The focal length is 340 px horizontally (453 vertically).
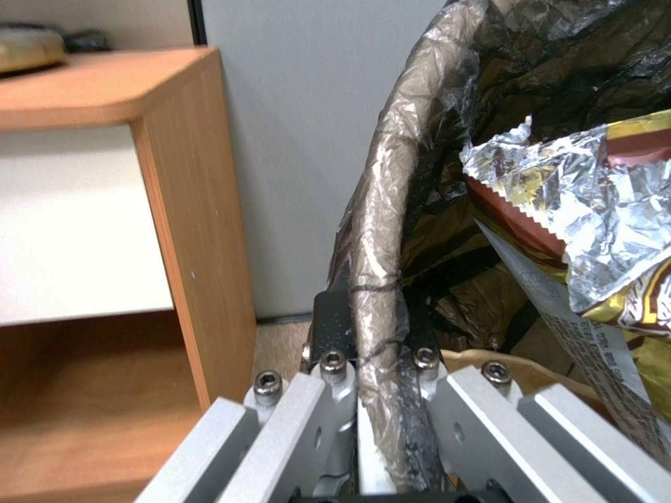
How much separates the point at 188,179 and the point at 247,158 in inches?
8.59

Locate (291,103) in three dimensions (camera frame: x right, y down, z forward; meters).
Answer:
(-0.067, -0.175, 0.529)

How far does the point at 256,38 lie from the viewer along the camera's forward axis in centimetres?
48.2

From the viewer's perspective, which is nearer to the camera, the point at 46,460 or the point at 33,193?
the point at 33,193

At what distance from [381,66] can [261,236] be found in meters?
0.311

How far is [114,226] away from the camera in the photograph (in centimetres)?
30.0

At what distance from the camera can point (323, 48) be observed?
489 mm

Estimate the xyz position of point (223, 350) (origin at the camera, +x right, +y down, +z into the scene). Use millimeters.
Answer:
(-150, 96, 466)

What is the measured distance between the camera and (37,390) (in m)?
0.541

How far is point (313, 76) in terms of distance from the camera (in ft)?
1.673

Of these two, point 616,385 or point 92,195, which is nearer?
point 616,385

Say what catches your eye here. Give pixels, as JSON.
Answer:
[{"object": "crumpled foil snack wrapper", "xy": [595, 216]}]

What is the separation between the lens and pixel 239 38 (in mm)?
483

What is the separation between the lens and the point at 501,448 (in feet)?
0.248

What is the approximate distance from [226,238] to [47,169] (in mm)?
247

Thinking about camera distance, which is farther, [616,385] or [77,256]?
[77,256]

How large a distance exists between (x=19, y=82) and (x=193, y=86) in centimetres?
15.3

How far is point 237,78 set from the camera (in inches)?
20.10
